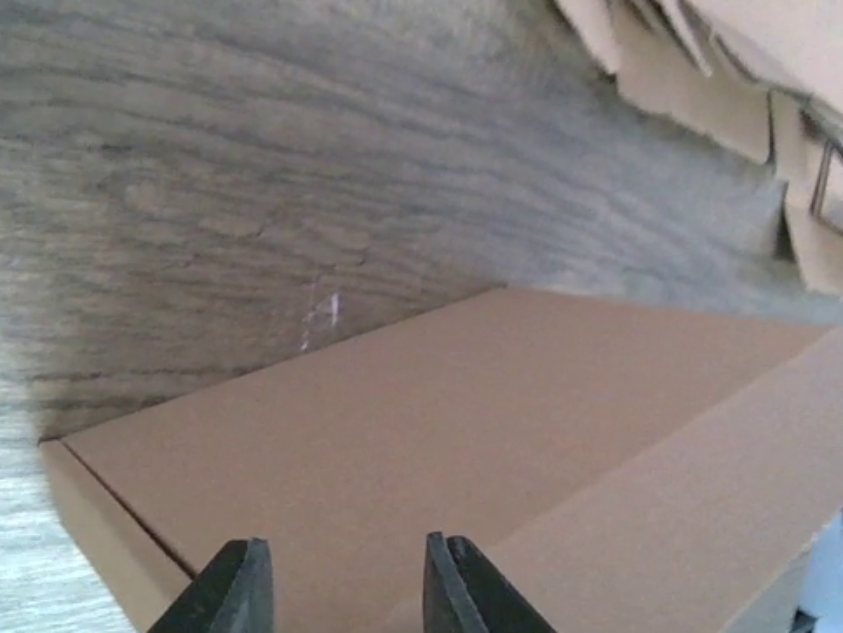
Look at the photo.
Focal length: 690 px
How far is the box located at (645, 462) displaced sideways from the gripper fingers? Report lengths in inches. Leave out the unit. Count right as positive.
2.5
How far is it, along the gripper's heading, from the fingertips to the box located at (645, 462)? Report lengths in inches. Leave out the unit.
2.0
